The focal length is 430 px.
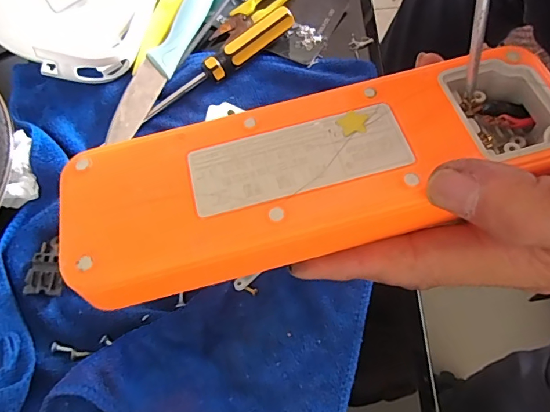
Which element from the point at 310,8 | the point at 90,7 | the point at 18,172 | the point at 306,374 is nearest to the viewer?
the point at 306,374

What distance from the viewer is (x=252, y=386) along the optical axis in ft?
0.79

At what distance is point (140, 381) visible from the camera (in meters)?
0.24

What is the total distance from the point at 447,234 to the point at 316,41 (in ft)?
0.73

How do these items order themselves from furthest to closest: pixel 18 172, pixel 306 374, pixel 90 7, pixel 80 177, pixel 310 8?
pixel 310 8 → pixel 90 7 → pixel 18 172 → pixel 306 374 → pixel 80 177

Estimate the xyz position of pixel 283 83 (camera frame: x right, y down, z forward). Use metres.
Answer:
(0.006, -0.091, 0.310)

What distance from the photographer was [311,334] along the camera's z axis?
0.824 ft

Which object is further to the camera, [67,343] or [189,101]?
[189,101]

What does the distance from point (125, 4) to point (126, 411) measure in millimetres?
269

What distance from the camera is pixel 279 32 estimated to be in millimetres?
310

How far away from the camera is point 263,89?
30.9 cm

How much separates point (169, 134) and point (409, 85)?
96 mm

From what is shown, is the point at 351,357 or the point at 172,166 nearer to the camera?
the point at 172,166

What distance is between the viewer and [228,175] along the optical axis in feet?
0.51

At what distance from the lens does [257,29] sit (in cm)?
30.4

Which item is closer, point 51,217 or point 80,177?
point 80,177

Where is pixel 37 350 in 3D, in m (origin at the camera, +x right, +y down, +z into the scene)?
(-0.135, 0.082, 0.246)

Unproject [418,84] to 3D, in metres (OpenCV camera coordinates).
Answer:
(0.055, -0.047, 0.163)

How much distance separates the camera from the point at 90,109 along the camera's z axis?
0.30 metres

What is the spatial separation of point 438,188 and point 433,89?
0.05 m

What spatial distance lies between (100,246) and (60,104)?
199mm

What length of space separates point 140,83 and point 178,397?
0.20 m

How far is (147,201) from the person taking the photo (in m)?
0.15
